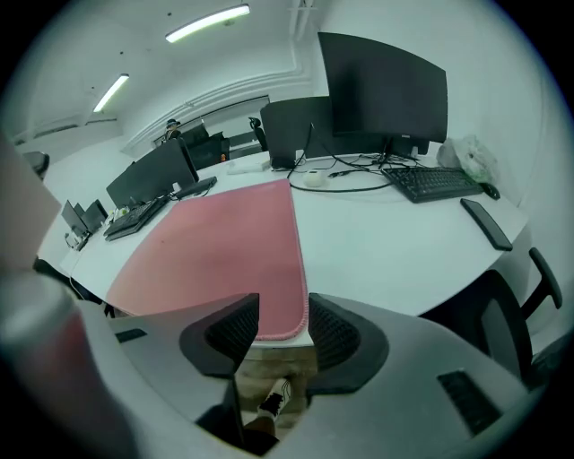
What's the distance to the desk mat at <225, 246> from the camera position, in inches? 8.9 inches
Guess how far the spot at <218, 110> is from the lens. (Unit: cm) 250.2 centimetres
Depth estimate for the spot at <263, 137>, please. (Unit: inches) 73.0 inches
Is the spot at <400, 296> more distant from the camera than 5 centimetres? Yes
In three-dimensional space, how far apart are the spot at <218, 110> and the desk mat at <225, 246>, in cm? 397.6 centimetres
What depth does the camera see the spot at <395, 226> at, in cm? 19.1 centimetres
